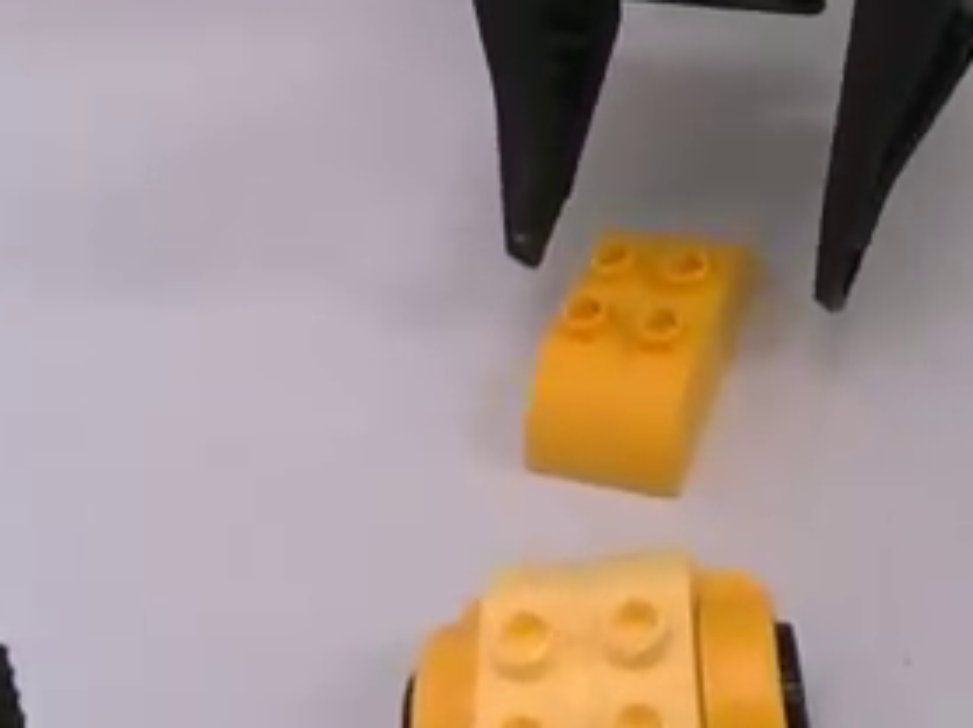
Q: the loose block seen at 638,365 how wide
Give it in mm. No need to be exact.
A: 37 millimeters
Q: How long would the loose block seen at 638,365 be if I held it up to a ruler, in mm? No need to be exact.
A: 54 millimeters
